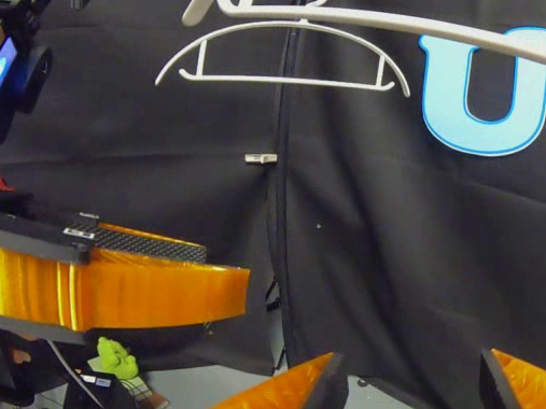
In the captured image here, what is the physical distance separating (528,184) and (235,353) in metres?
1.015

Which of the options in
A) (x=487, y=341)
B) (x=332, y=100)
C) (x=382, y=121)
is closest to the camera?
(x=487, y=341)

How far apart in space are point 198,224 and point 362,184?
492mm

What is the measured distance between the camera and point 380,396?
720 millimetres

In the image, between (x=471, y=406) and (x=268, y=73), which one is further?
(x=268, y=73)

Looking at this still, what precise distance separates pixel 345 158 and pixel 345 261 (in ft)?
1.015

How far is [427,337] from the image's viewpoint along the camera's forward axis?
0.654 metres

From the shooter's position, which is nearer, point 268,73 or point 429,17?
point 429,17

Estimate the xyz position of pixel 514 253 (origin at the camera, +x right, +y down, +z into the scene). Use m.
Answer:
(0.411, 0.103, 0.483)

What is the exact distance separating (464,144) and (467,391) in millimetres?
605

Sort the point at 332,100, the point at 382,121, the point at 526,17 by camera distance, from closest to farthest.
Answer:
the point at 526,17, the point at 382,121, the point at 332,100

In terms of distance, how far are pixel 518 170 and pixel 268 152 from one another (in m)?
0.652

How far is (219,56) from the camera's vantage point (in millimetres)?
899

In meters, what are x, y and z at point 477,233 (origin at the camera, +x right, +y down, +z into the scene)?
(0.369, 0.062, 0.543)

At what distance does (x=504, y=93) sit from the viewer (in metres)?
0.461

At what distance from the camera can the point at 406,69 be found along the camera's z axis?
2.127ft

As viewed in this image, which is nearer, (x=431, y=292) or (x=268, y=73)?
(x=431, y=292)

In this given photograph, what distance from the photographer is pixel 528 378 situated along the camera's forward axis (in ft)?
0.281

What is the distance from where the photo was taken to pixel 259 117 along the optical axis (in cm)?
93.7

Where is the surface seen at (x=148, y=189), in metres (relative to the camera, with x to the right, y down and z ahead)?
(-0.367, -0.044, 0.948)

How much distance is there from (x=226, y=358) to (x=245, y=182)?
2.129 feet

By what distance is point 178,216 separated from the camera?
0.976 metres

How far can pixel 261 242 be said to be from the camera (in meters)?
1.014
